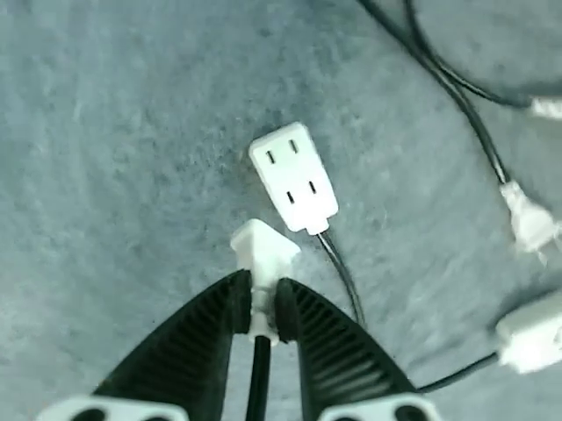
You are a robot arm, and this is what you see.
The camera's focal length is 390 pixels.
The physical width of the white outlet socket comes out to 3.0 cm.
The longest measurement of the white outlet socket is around 5.8 cm.
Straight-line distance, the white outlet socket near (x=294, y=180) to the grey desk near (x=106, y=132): 9.6 cm.
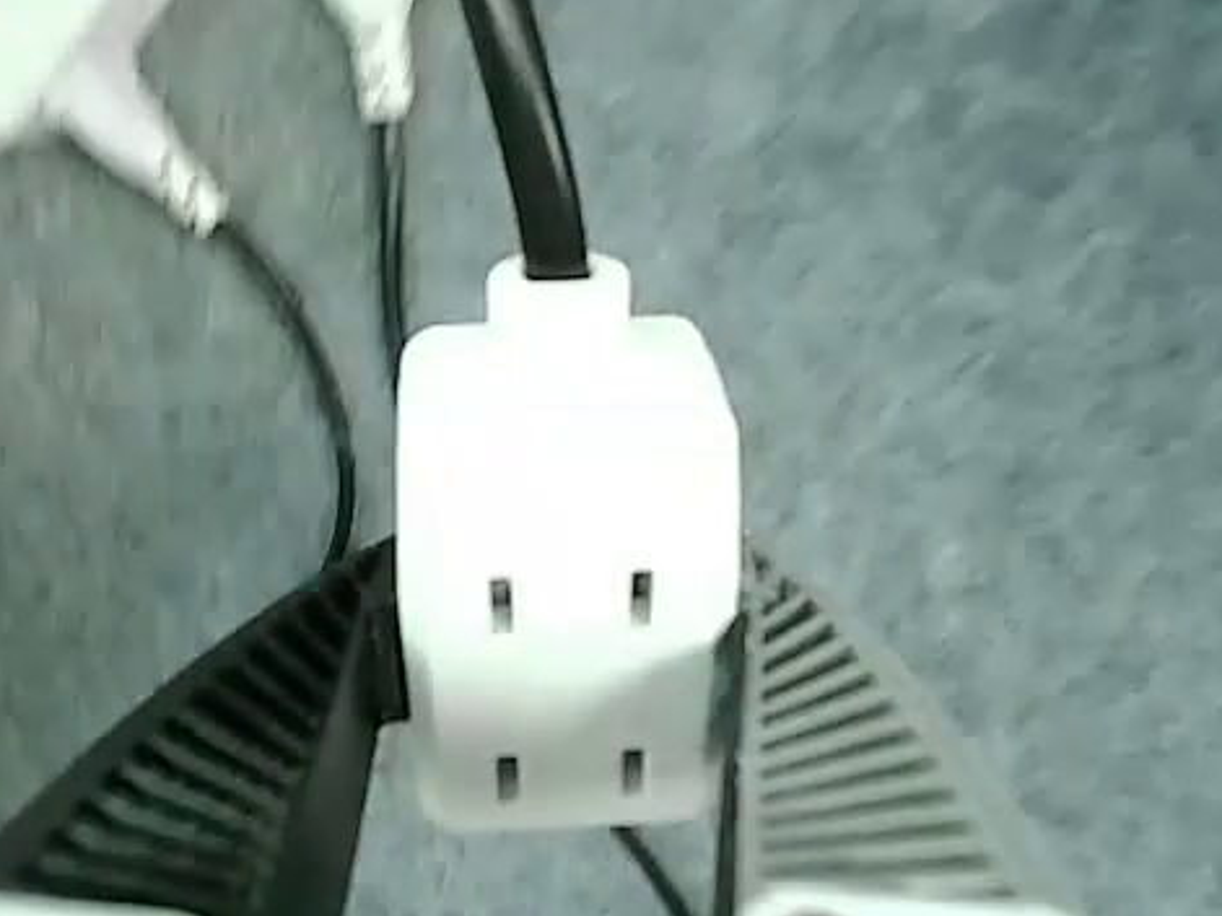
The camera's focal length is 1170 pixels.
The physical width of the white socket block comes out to 3.2 cm.
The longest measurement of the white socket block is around 5.6 cm.
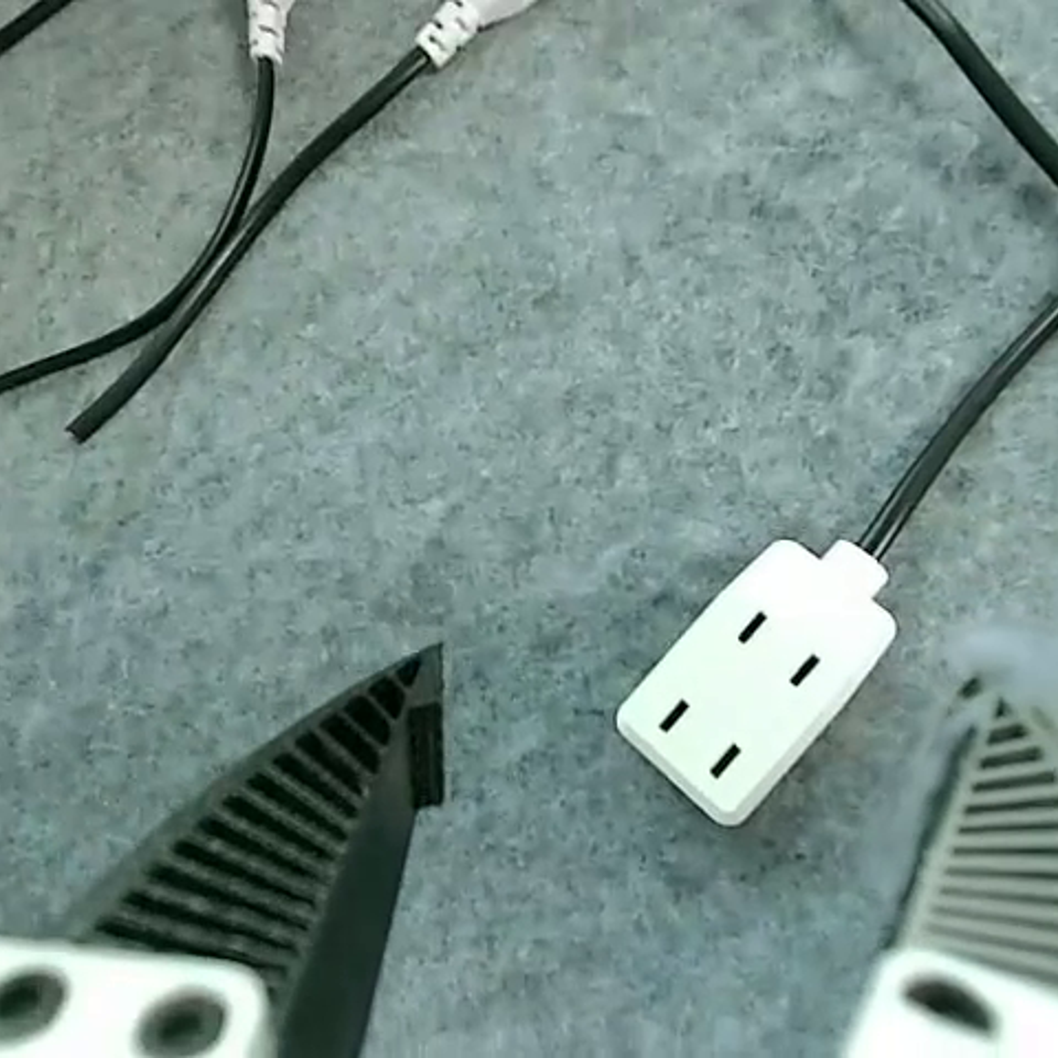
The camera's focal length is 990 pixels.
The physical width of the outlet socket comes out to 2.9 cm.
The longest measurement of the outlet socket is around 5.6 cm.
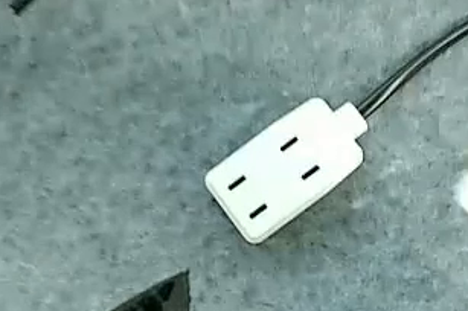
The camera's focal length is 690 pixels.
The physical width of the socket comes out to 2.9 cm.
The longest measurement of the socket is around 5.7 cm.
